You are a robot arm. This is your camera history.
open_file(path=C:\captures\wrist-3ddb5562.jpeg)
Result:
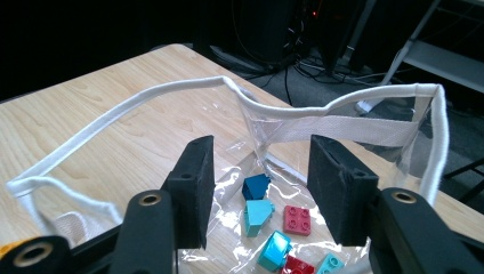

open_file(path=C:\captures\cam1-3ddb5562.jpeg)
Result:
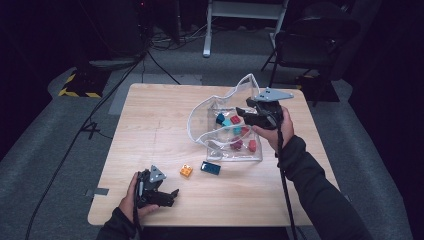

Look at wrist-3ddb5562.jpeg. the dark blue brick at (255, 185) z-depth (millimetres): 308
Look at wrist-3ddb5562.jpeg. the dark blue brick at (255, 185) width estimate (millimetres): 30
